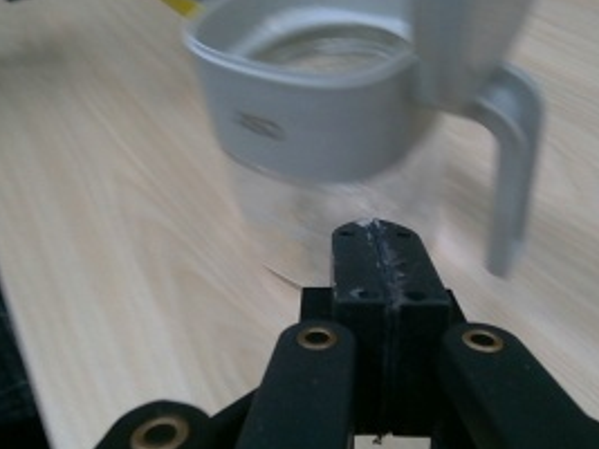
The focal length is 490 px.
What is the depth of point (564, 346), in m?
0.179
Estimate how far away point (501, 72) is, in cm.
13.7
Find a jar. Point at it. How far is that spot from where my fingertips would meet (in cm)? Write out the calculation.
Where the fingertips would meet: at (360, 260), depth ≈ 11.2 cm
Jar: at (319, 88), depth ≈ 12.3 cm
Ahead = object depth - fingertip depth = 12.3 - 11.2 = 1.1 cm
Right of the fingertips ≈ -0.9 cm
Down from the fingertips ≈ -4.2 cm
Total distance = √(ahead² + right² + down²) = √(1.1² + (-0.9)² + (-4.2)²) = 4.4 cm
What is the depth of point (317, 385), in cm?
6.2
